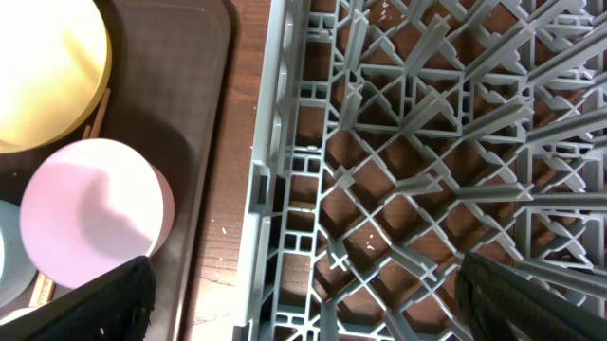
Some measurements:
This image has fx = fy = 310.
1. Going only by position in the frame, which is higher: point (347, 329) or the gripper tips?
The gripper tips.
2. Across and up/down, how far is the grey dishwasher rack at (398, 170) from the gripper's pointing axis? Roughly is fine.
87 mm to the right, then 45 mm down.
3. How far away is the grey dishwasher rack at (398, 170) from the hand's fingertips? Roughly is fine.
Roughly 203 mm.
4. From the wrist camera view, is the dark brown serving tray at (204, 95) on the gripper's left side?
Yes.
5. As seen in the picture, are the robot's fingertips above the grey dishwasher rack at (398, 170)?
No.
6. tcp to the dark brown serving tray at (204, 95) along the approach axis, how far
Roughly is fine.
Roughly 228 mm.
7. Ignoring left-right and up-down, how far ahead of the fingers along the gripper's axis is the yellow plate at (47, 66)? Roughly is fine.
Roughly 251 mm.
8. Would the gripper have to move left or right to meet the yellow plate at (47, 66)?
Left.
